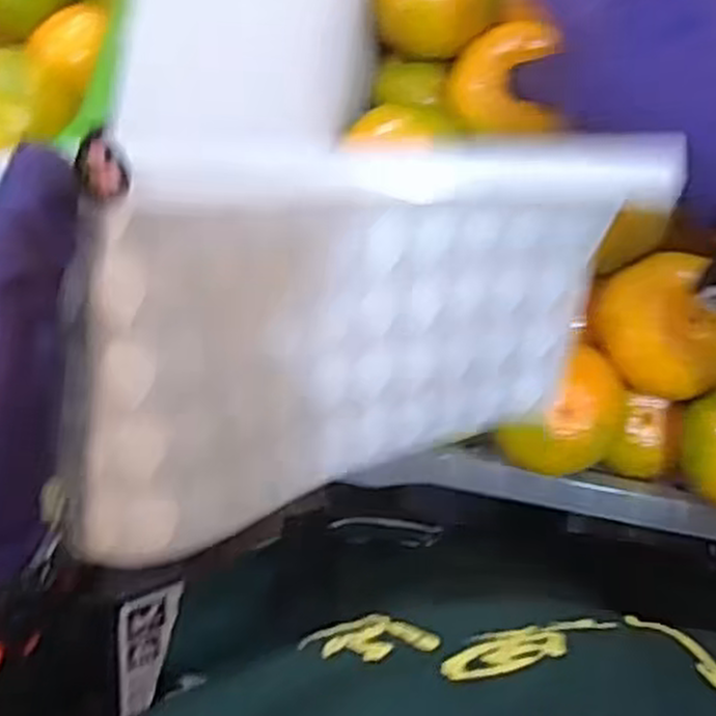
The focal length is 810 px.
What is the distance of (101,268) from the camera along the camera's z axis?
0.25m

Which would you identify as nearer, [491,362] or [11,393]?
[11,393]

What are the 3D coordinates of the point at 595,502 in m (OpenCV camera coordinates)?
(0.121, 0.073, 0.429)

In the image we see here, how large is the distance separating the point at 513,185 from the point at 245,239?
0.10 m

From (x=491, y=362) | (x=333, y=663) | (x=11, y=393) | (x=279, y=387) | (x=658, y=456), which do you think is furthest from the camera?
(x=658, y=456)

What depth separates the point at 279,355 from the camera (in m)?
0.30

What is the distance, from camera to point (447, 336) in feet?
1.11

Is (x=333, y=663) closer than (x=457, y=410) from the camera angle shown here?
Yes

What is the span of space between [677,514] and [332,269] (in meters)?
0.24

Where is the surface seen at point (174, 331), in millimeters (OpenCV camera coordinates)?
(-62, -10, 271)

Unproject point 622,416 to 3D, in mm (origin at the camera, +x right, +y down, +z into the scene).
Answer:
(130, 27, 409)

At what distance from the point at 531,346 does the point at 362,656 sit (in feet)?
0.50

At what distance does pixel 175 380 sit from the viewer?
0.911ft

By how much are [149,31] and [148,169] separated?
2.13 inches

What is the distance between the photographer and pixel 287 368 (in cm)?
30.6

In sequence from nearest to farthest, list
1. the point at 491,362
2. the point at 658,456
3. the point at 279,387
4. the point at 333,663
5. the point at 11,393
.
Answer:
the point at 11,393 < the point at 333,663 < the point at 279,387 < the point at 491,362 < the point at 658,456

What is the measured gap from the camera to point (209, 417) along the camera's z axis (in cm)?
29.1

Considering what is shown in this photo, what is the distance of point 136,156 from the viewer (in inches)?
12.03

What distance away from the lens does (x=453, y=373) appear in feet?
1.15

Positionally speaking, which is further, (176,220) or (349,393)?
(349,393)

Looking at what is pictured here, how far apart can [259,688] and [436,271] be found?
16.0 cm

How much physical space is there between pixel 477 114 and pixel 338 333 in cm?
14.9

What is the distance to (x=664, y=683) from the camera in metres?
0.22
